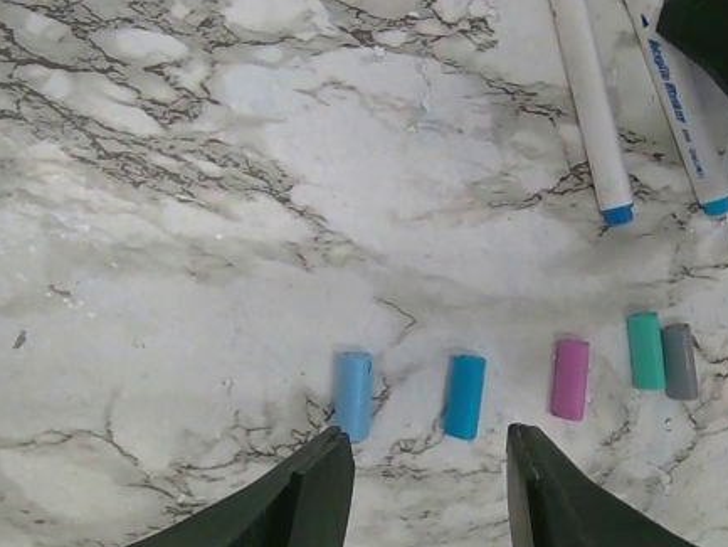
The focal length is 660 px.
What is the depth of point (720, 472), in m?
0.292
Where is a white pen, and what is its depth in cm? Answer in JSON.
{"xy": [579, 49], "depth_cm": 23.8}
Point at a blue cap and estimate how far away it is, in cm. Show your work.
Location: (466, 366)
Endpoints: (460, 437), (469, 355)
Size in pixels = sqrt((469 - 460)**2 + (437 - 355)**2) = 82 px
Physical size ~ 3.1 cm
Depth = focal length * physical size / size in pixels = 660 * 3.1 / 82 = 25.0 cm
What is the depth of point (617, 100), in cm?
25.1
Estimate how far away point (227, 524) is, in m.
0.088
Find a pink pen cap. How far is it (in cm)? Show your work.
Location: (572, 352)
Endpoints: (566, 419), (573, 339)
Size in pixels = sqrt((573 - 566)**2 + (419 - 339)**2) = 80 px
Physical size ~ 3.1 cm
Depth = focal length * physical size / size in pixels = 660 * 3.1 / 80 = 25.6 cm
